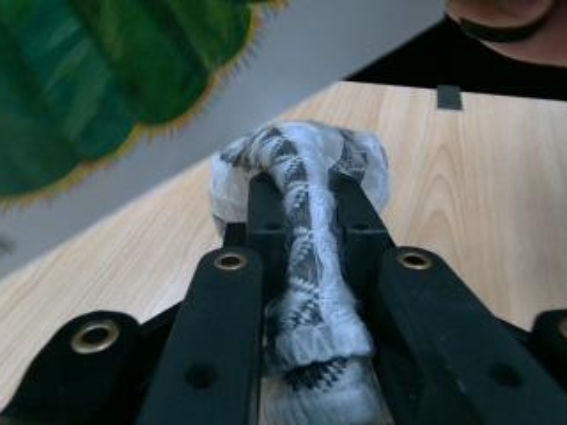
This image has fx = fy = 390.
**Question:** Can you estimate how far the spot at pixel [562, 287] is from the spot at pixel [309, 20]?
1) 198 millimetres
2) 435 millimetres
**Answer:** 1

**Question:** What depth would a depth sensor at the camera report for the spot at pixel [218, 140]?
1) 50 millimetres
2) 25 millimetres
3) 98 millimetres
4) 193 millimetres
**Answer:** 3

**Question:** As seen in the photo, which lies farther from the camera: the spot at pixel [562, 287] or the spot at pixel [217, 62]?
1) the spot at pixel [217, 62]
2) the spot at pixel [562, 287]
**Answer:** 2

**Question:** In this picture, how far from the camera is the spot at pixel [488, 114]?
1) 689 millimetres
2) 335 millimetres
**Answer:** 2

**Question:** Please tell me the depth of the spot at pixel [403, 404] as seen from the camera.
1) 105 millimetres
2) 44 millimetres
3) 68 millimetres
**Answer:** 3

**Question:** How far is the spot at pixel [309, 20] from where the picture was taken?
1) 86 millimetres
2) 48 millimetres
**Answer:** 1

**Question:** How far is it from the spot at pixel [217, 62] over to the spot at pixel [403, 404]?
1) 141 millimetres
2) 43 millimetres
3) 78 millimetres
**Answer:** 3

